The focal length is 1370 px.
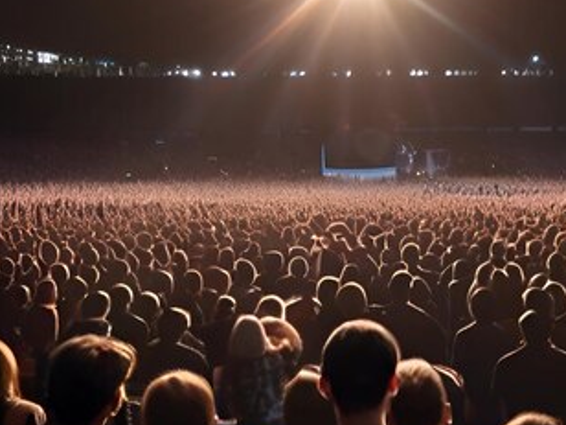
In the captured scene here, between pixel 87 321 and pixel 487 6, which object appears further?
pixel 487 6

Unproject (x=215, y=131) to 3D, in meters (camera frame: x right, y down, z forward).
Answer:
(-3.55, -4.28, 72.70)

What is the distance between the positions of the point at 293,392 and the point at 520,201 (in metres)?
26.3

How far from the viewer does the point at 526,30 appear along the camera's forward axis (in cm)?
7743

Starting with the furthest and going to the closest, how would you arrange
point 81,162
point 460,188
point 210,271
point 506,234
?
point 81,162 → point 460,188 → point 506,234 → point 210,271

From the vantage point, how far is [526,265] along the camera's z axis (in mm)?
16394

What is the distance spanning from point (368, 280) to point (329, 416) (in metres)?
8.42

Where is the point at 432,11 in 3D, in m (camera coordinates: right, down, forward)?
(8.20, -10.96, 75.16)

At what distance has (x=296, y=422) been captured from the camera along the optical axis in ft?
20.2

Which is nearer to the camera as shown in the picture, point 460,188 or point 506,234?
point 506,234

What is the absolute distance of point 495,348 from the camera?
977 centimetres

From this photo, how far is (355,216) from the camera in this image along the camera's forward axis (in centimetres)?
2453

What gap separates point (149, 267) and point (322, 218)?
9.01 m

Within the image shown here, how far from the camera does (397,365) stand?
15.0 ft

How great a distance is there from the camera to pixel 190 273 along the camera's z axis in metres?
12.8

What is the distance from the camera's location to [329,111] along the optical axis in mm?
74000

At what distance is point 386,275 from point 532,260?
2.75 metres

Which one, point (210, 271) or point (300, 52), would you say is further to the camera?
point (300, 52)

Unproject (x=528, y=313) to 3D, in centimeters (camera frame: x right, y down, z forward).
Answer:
(155, 64, 862)

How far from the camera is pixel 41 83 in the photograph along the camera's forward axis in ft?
239

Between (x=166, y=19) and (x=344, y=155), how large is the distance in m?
18.5

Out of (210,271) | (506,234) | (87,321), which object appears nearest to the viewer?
(87,321)

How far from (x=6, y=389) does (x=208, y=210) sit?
1993 cm
